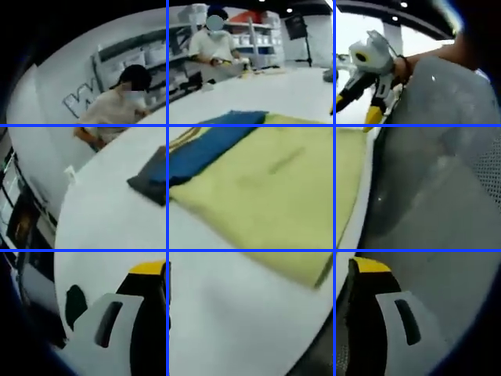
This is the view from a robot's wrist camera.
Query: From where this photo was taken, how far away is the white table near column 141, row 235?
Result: About 19.5 cm
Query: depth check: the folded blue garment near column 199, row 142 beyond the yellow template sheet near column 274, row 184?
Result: Yep
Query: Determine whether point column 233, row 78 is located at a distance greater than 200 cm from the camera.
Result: Nope
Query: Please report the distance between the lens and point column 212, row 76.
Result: About 132.4 cm
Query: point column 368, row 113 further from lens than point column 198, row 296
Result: Yep
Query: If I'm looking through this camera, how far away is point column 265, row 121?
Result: About 37.4 cm
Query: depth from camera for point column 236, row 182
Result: About 23.6 cm
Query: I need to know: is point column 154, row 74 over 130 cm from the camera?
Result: Yep
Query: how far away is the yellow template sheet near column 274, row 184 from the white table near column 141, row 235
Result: About 20.6 cm
